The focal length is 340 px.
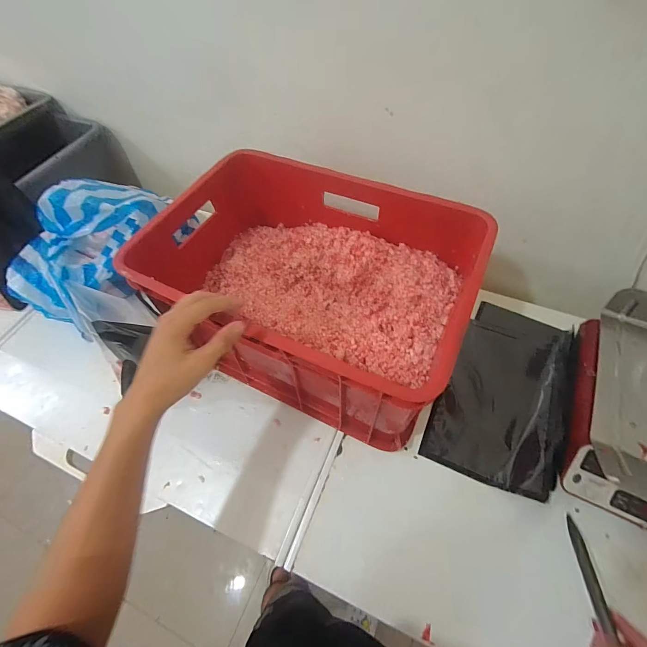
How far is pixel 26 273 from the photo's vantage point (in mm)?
668

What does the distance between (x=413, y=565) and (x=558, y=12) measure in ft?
2.83

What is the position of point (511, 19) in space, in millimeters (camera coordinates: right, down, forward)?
(299, -483, 536)

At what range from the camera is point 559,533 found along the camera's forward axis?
0.49m

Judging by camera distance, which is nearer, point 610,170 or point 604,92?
point 604,92

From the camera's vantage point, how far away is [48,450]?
64.6 cm

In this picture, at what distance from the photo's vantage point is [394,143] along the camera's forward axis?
0.75m

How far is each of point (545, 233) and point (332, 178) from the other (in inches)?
18.09

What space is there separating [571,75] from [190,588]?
184.1 cm

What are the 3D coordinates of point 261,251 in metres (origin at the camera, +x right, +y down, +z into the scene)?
(-0.132, -0.155, 0.722)

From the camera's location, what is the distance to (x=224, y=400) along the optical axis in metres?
0.67

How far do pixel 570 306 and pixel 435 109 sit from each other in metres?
0.51

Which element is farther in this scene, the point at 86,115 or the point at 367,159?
the point at 86,115

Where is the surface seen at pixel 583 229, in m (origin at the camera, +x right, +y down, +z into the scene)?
(0.502, -0.181, 0.649)

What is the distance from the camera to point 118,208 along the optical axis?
623 mm

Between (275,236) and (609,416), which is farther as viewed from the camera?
(275,236)

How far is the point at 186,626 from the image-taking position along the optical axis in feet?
4.05

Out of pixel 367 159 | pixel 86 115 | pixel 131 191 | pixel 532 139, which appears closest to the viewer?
pixel 532 139

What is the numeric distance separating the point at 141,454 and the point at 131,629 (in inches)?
54.37

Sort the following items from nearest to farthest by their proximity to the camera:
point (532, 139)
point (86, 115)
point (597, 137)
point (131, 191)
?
point (597, 137) → point (532, 139) → point (131, 191) → point (86, 115)

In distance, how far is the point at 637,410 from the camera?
1.668ft

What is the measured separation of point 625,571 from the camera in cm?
49.4

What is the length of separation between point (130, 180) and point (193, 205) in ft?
2.18
